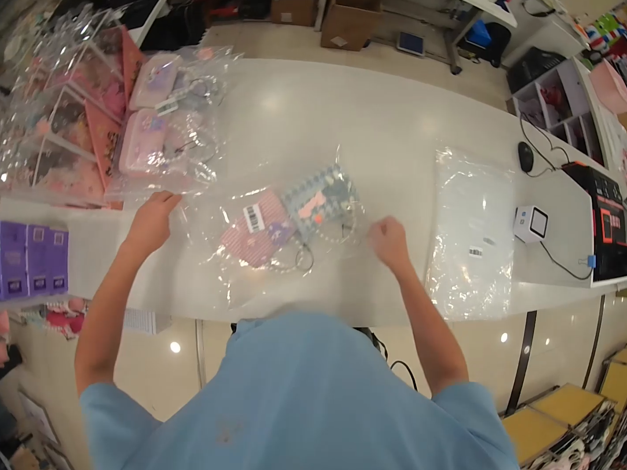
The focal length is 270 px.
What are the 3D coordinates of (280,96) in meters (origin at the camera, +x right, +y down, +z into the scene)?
(-0.089, -0.346, 0.611)

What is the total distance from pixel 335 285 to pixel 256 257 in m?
0.185

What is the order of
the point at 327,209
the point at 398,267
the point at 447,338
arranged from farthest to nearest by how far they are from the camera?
the point at 327,209, the point at 398,267, the point at 447,338

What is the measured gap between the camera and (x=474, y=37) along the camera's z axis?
1440mm

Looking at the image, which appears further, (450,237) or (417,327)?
(450,237)

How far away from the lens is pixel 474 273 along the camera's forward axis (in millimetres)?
633

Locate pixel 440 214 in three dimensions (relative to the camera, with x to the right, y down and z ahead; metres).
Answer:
(0.324, -0.053, 0.641)

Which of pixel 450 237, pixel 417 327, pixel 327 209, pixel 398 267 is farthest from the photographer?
pixel 450 237

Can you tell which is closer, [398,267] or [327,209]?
[398,267]

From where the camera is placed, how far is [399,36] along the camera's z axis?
1574mm

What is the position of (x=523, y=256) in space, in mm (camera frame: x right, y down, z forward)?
(652, 68, 660)

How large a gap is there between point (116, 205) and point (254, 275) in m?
0.407

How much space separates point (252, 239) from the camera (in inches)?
20.94

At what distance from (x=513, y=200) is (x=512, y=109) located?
173.6 cm

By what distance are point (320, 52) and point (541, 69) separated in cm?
202.5

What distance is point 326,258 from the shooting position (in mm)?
594

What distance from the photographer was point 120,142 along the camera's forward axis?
0.480m

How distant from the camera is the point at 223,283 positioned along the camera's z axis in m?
0.571

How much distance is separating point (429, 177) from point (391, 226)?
0.678 ft

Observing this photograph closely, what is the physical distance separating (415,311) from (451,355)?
110 mm

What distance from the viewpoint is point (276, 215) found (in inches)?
21.36

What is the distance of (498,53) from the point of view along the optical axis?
1619mm
